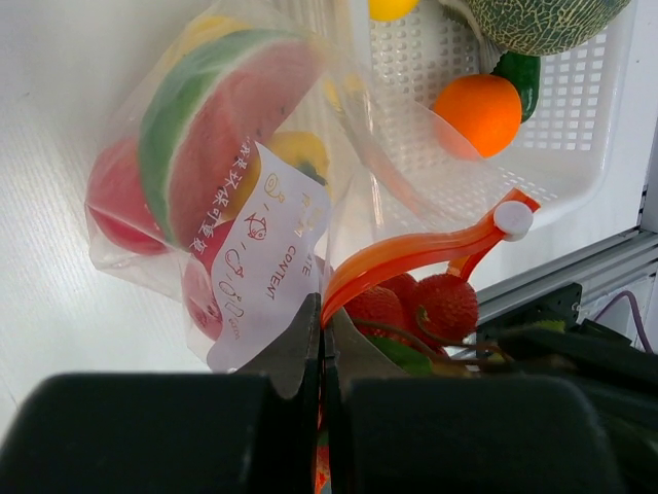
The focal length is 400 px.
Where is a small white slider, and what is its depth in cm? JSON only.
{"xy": [512, 218], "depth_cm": 16.9}
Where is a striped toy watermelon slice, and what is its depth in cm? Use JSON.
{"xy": [221, 124], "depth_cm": 21.7}
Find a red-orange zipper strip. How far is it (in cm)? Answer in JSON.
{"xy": [411, 252], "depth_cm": 14.5}
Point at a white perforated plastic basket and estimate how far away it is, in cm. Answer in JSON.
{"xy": [576, 124], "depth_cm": 37.9}
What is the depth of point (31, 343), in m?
0.316
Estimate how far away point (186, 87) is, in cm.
21.3
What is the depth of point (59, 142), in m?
0.281
